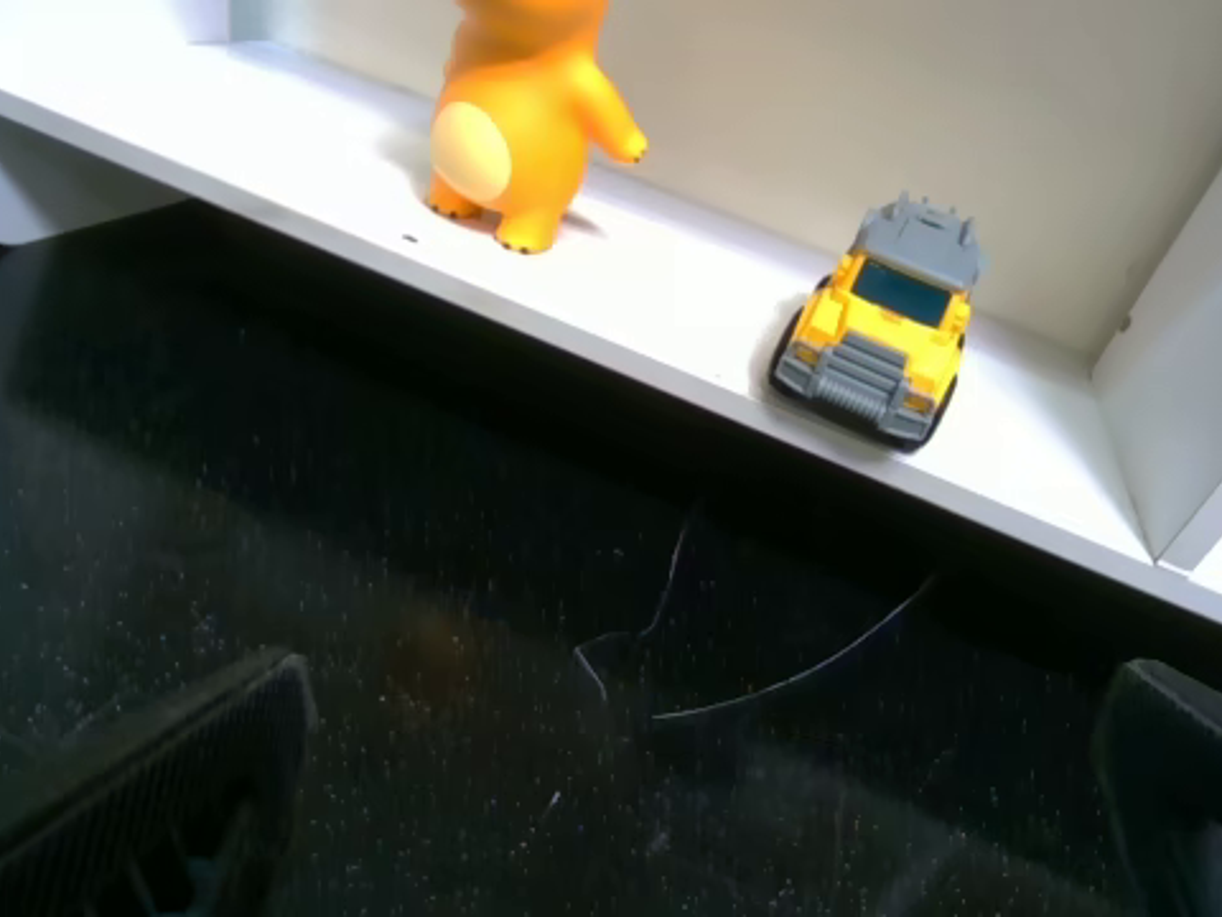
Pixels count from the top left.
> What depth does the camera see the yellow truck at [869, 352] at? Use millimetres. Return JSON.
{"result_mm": 277}
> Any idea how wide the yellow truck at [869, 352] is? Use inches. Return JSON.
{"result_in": 2.1}
